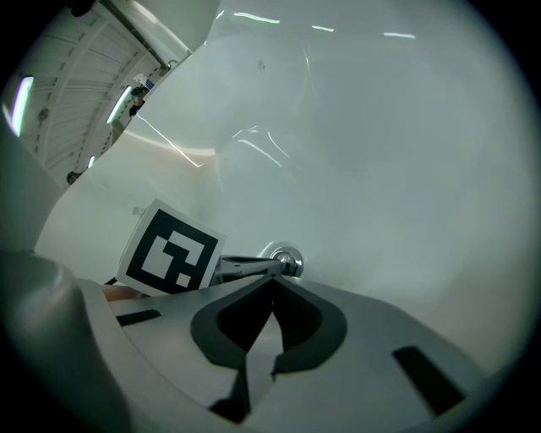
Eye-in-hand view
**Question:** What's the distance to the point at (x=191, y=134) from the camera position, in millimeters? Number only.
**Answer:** 549

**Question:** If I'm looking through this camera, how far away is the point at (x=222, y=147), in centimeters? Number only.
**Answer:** 58.4

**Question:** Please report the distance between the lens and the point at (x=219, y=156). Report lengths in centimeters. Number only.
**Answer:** 57.5

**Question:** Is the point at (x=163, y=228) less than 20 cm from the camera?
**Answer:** Yes

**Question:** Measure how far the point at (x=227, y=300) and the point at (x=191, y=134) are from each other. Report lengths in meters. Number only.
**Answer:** 0.793

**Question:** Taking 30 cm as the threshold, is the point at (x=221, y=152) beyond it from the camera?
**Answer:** Yes

